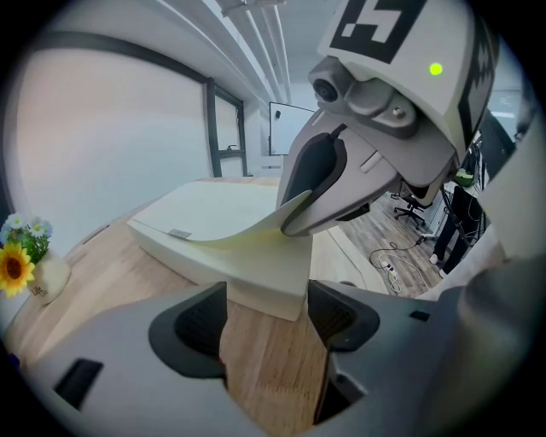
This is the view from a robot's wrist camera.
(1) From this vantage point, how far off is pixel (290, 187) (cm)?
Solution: roughly 11.1 cm
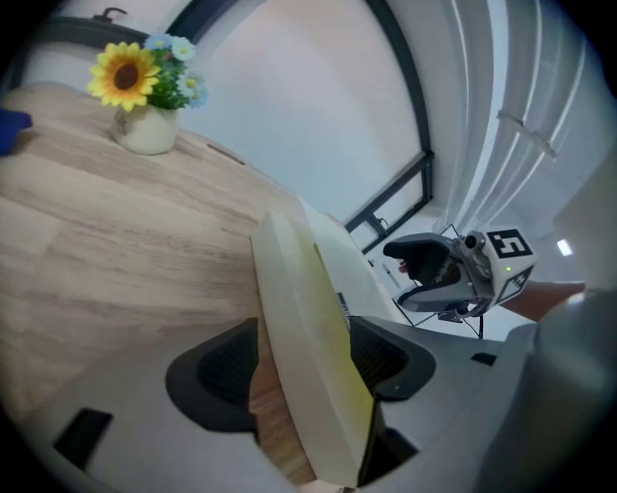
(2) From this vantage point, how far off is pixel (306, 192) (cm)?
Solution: roughly 103.8 cm
